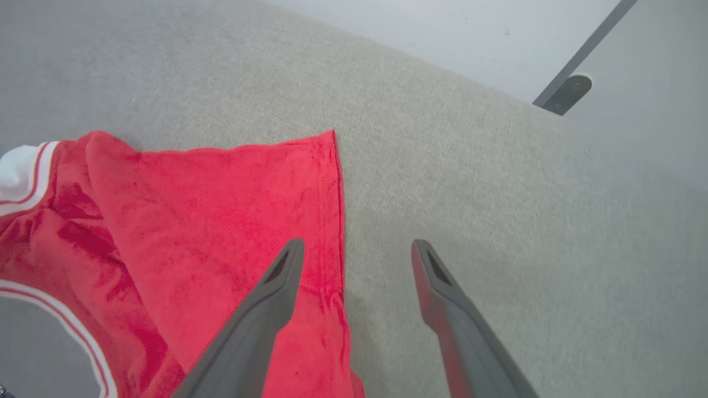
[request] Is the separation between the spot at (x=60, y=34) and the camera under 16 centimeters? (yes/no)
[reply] no
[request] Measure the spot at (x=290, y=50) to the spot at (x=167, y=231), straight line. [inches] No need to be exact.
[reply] approx. 9 inches
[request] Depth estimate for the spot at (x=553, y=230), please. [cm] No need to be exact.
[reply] approx. 24 centimeters
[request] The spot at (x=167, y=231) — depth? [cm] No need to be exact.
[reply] approx. 21 centimeters
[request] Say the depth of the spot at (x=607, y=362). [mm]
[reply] approx. 211 millimeters
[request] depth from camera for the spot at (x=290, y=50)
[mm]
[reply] approx. 296 millimeters
